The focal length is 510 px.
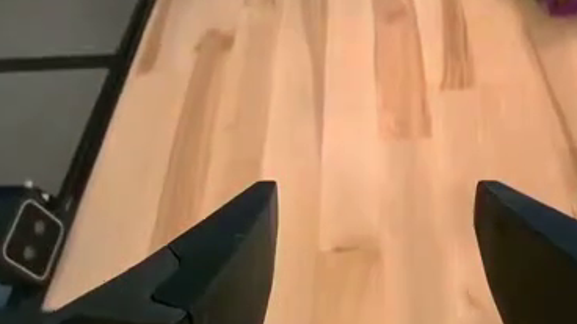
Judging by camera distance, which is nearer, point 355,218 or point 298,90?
point 355,218

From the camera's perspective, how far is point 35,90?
182.3cm

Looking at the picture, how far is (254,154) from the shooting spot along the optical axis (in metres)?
0.411

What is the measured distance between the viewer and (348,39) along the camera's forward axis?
46.7 cm

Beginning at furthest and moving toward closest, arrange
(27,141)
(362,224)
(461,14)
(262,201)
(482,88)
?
(27,141), (461,14), (482,88), (362,224), (262,201)

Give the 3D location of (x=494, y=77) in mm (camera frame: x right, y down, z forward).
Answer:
(174, -71, 412)

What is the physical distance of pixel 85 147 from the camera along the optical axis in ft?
1.449

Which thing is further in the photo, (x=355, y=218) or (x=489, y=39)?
(x=489, y=39)

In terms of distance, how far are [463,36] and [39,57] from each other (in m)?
1.836

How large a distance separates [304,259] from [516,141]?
0.595ft

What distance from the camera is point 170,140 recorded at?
0.434 meters

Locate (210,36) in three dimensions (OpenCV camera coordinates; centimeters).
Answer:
(-7.5, -12.4, 50.3)

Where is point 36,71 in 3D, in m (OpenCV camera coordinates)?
(-0.887, -0.326, 1.878)

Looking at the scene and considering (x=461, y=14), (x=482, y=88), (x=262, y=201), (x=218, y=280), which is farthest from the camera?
(x=461, y=14)

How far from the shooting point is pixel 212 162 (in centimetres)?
41.3

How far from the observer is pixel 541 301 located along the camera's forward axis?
0.255 feet

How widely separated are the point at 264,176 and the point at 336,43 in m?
0.154

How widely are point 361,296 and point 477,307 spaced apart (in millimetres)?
72

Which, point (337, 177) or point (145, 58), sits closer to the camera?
point (337, 177)

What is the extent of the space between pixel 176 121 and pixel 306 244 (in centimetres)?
16.7

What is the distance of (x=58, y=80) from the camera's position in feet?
6.006

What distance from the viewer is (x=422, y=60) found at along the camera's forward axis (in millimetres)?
437

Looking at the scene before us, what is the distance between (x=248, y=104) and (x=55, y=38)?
1.800 m
